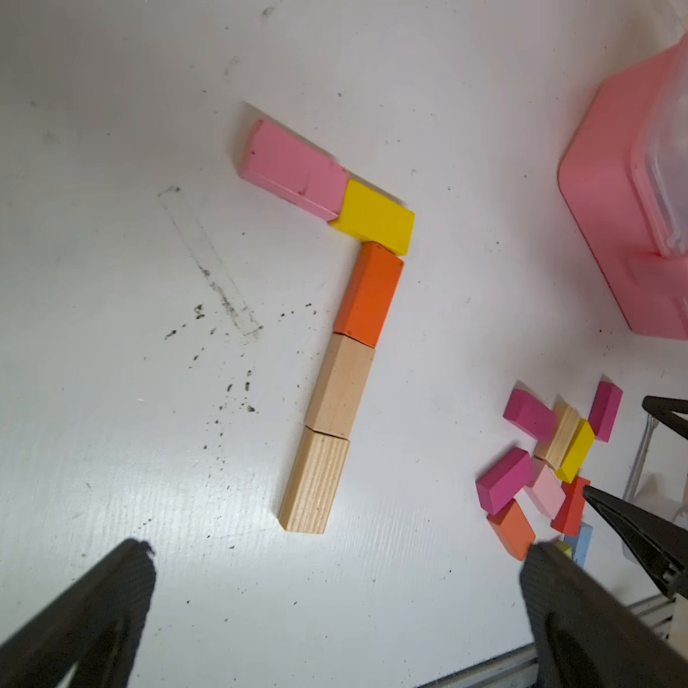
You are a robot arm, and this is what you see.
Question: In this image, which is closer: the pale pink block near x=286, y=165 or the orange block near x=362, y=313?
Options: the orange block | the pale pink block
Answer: the pale pink block

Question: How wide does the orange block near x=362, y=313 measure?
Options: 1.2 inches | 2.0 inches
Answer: 1.2 inches

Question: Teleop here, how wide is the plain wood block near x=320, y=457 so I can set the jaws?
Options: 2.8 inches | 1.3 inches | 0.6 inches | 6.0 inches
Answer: 1.3 inches

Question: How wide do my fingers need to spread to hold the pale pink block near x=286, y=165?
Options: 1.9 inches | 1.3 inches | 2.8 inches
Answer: 1.3 inches

